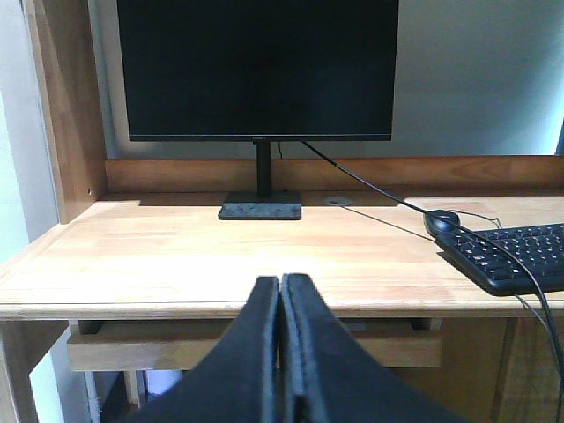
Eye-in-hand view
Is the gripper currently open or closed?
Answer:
The gripper appears to be closed, as its two dark fingers are together.
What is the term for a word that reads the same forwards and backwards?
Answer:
A palindrome.
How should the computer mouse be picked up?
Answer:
Gently by its sides, minding nearby cables.
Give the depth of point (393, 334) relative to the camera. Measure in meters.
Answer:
Approximately 0.656 m.
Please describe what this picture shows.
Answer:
A dark gripper points toward a light wooden desk that holds a large black screen on a stand, with a black keyboard and a mouse at the right side.
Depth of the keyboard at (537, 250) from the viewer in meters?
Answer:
Approximately 0.693 m.
